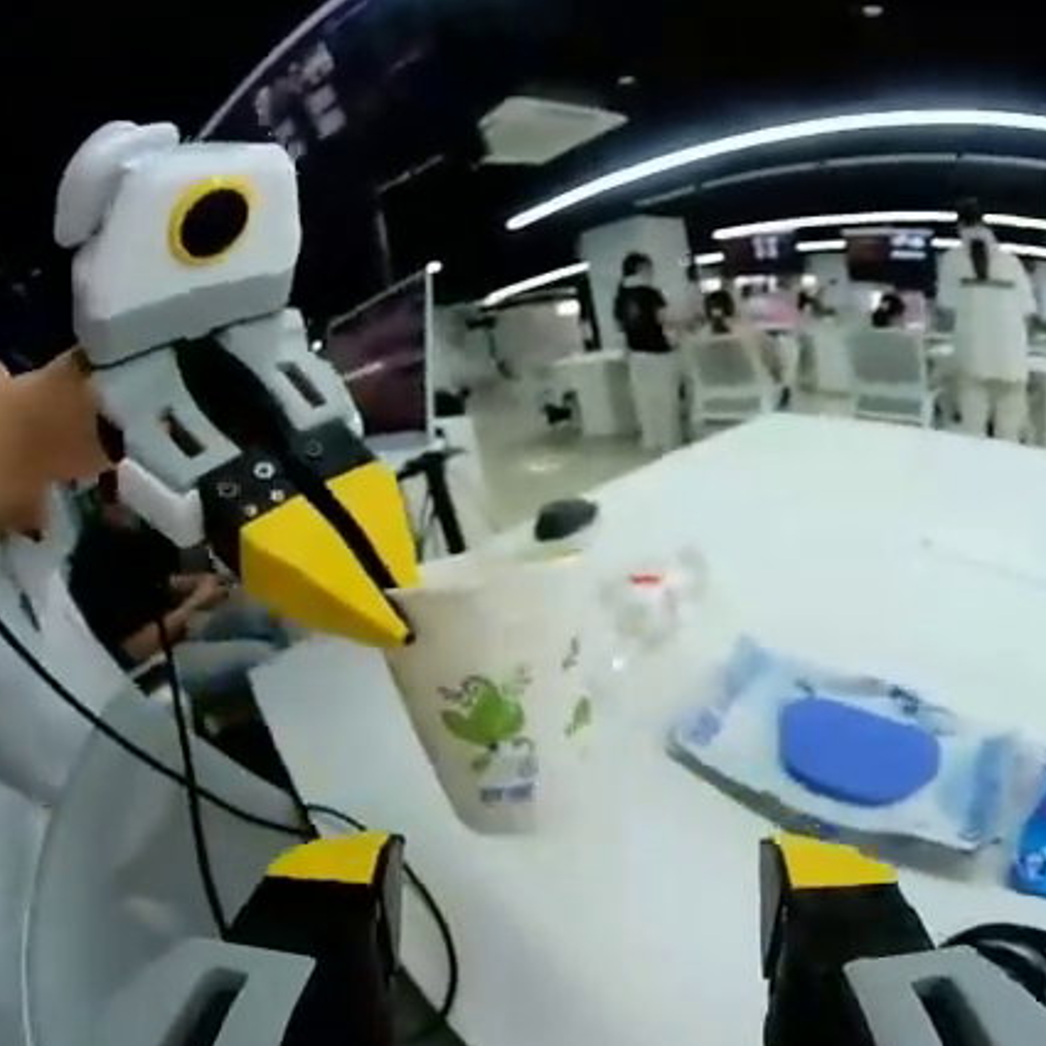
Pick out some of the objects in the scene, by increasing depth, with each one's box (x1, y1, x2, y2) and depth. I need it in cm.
blue wet wipes pack: [669, 637, 1036, 854], 25.9 cm
computer monitor: [325, 271, 433, 453], 66.8 cm
black computer mouse: [534, 497, 598, 541], 67.4 cm
computer monitor: [844, 229, 935, 293], 214.0 cm
white office chair: [847, 327, 935, 428], 214.2 cm
white office chair: [684, 335, 780, 436], 262.8 cm
computer monitor: [721, 231, 805, 278], 278.9 cm

